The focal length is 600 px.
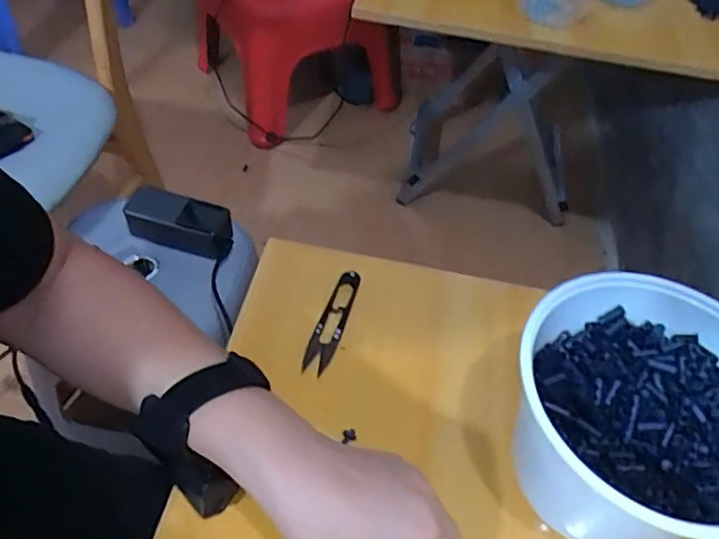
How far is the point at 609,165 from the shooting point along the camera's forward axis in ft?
4.096

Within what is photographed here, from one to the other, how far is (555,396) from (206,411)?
22.8 cm

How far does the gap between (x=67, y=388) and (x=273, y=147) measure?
0.662 meters

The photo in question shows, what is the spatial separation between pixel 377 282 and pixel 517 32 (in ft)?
1.520

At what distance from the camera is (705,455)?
37.1cm

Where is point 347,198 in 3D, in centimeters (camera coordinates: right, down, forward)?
(-2.6, -15.2, 128.5)

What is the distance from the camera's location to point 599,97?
4.243 ft

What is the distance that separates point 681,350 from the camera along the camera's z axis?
1.303 ft

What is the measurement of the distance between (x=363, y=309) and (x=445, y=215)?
2.744 ft

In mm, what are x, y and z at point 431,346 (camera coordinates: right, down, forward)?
(59, 62, 491)

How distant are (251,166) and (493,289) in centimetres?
90.1

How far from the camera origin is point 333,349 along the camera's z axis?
1.557 feet

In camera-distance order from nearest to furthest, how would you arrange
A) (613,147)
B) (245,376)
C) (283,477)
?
(283,477)
(245,376)
(613,147)

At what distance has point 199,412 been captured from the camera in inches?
12.95

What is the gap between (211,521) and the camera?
38.3cm

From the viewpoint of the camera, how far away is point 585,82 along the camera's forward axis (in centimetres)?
124.3

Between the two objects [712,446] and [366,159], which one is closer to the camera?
[712,446]

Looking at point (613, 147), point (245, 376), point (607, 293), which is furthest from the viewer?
point (613, 147)

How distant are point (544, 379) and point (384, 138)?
3.404 feet

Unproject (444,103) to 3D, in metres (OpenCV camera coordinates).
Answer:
(0.214, -0.417, 1.517)

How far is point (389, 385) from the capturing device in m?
0.465

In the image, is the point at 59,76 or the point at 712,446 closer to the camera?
the point at 712,446

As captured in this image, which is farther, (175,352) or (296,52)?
(296,52)
